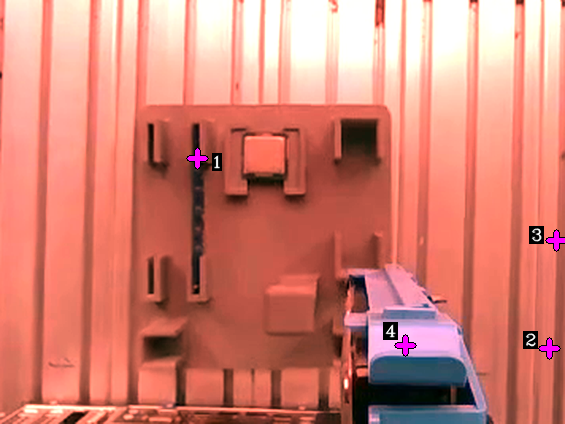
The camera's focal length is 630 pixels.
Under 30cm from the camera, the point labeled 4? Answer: yes
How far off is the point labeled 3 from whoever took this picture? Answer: around 51.6cm
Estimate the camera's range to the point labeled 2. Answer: around 51.6cm
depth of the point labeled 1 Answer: around 51.5cm
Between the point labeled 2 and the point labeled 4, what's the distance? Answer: around 45.8cm
